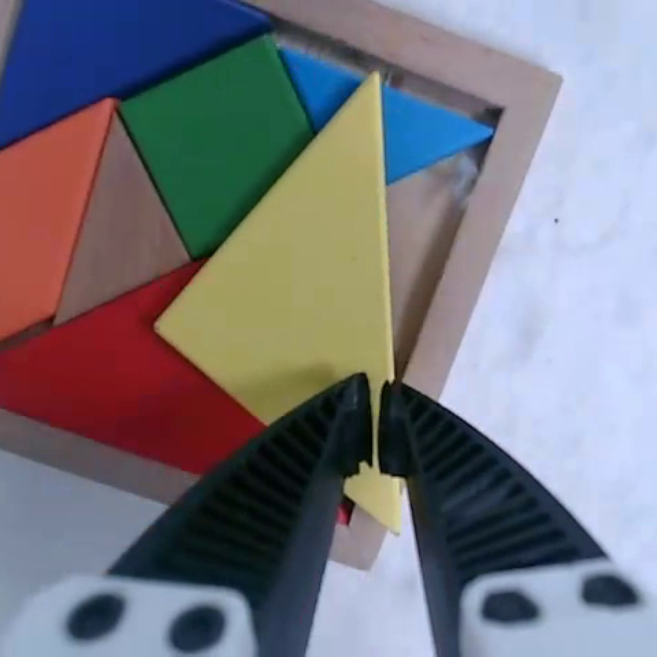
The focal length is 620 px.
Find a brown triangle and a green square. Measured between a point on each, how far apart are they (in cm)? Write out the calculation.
Brown triangle: at (129, 245), depth ≈ 15.1 cm
Green square: at (219, 129), depth ≈ 14.7 cm
Difference across the image ≈ 3.5 cm
Depth difference = 15.1 - 14.7 = 0.4 cm
Total distance = √(difference across the image² + depth difference²) = √(3.5² + 0.4²) = 3.5 cm
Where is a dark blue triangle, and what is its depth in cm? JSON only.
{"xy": [80, 54], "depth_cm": 14.7}
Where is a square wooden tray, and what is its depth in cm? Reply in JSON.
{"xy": [451, 208], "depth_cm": 14.9}
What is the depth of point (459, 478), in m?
0.10
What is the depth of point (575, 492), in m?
0.16
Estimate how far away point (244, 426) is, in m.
0.15
